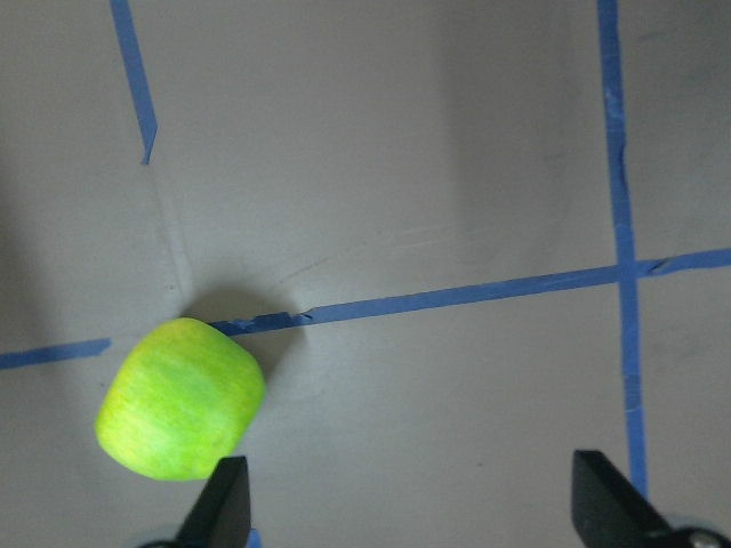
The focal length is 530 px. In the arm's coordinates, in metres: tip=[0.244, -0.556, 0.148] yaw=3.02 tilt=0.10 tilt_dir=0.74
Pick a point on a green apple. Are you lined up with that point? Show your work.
Green apple: pixel (184, 399)
Going straight down, the gripper lands at: (404, 327)
Offset right in the image ≈ -0.107 m
Offset up in the image ≈ -0.019 m
Image right, in the arm's axes = (cos(yaw), sin(yaw)) = (cos(3.02), sin(3.02)) = (-0.993, 0.121)
Image up, in the arm's axes = (-sin(yaw), cos(yaw)) = (-0.121, -0.993)
Move = offset right × image right + offset up × image up = -0.107 × (-0.993, 0.121) + (-0.019) × (-0.121, -0.993) = (0.109, 0.006) m
Target = tip + move = (0.244, -0.556) + (0.109, 0.006) = (0.353, -0.550) m
Length of the move = √(0.109² + 0.006²) = 0.109 m
Lined up (within 0.02 m)? 0.109 ≥ 0.02, so no
